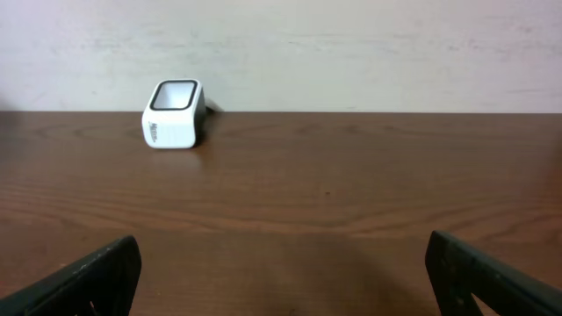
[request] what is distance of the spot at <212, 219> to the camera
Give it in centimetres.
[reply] I'd estimate 33.8 centimetres.
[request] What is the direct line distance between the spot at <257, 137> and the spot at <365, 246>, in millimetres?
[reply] Around 281 millimetres.
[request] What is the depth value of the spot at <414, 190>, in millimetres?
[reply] About 369 millimetres.
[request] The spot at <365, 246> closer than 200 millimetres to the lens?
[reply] No.
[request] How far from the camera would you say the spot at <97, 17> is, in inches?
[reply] Roughly 21.3 inches from the viewpoint.
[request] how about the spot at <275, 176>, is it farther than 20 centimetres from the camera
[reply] Yes.
